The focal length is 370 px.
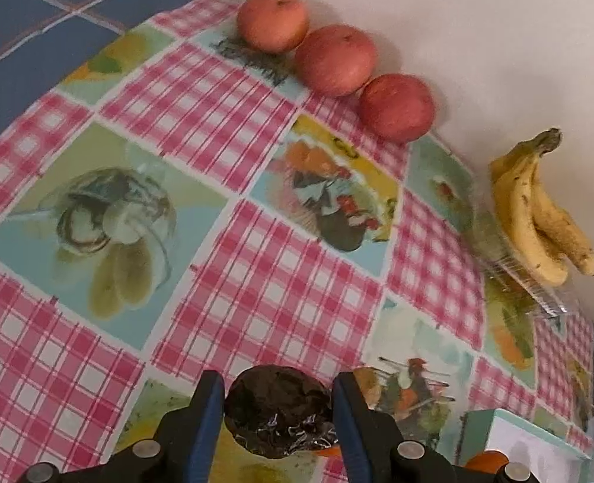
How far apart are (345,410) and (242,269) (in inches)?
5.61

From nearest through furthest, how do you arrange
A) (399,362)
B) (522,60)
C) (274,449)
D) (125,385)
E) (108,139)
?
(274,449), (125,385), (108,139), (399,362), (522,60)

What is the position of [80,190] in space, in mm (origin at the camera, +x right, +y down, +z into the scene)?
(-131, -35, 194)

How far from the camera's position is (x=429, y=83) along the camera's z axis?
39.2cm

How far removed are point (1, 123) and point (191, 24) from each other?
0.211m

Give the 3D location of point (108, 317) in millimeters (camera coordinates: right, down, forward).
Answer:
(-100, 39, 173)

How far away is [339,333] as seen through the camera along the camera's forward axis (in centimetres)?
23.8

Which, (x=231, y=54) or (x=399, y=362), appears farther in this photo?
(x=231, y=54)

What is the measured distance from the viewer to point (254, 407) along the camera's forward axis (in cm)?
11.2

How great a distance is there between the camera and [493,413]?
23.8cm

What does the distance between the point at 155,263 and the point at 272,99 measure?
0.183 m

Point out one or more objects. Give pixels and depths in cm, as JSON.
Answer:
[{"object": "dark wrinkled fruit", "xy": [277, 422], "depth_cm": 11.0}, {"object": "checked tablecloth", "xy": [42, 365], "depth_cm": 14.4}]

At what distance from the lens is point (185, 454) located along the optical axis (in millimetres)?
67

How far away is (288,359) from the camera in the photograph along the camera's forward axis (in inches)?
8.39

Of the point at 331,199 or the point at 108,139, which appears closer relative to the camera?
the point at 108,139

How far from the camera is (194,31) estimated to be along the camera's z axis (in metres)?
0.304

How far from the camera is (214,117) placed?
0.867ft

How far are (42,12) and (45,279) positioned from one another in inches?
11.13
